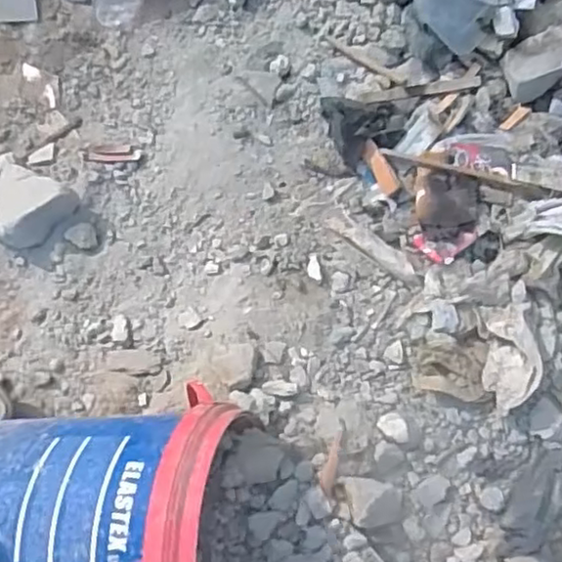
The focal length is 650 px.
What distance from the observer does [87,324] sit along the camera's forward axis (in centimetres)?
113.8

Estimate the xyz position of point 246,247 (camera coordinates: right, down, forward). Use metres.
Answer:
(-0.056, -0.055, 1.068)

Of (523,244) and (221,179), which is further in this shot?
(221,179)

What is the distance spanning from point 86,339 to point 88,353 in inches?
0.94

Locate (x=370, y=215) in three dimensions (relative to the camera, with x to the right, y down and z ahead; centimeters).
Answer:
(14.9, -10.9, 106.7)

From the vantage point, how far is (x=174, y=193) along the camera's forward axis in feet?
3.853

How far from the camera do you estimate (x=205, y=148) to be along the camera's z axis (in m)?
1.168

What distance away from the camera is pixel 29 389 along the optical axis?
1.121 m

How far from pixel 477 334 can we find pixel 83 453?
0.574 metres

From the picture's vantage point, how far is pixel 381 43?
44.67 inches

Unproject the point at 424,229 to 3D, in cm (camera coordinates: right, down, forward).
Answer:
(22.6, -8.2, 101.3)

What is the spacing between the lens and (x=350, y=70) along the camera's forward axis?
1.153 metres

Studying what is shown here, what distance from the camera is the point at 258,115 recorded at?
3.823 feet

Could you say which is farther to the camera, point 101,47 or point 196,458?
point 101,47

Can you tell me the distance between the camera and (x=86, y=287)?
45.66 inches

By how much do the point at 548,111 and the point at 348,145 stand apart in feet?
1.104

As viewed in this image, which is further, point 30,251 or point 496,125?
point 30,251

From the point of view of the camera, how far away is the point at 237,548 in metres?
0.874

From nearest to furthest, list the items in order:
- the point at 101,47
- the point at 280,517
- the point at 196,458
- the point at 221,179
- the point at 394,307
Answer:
the point at 196,458 < the point at 280,517 < the point at 394,307 < the point at 221,179 < the point at 101,47

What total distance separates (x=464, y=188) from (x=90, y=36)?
811 mm

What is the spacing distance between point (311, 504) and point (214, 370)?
0.248m

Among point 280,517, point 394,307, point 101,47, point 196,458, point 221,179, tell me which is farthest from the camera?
point 101,47

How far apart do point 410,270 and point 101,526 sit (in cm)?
57.5
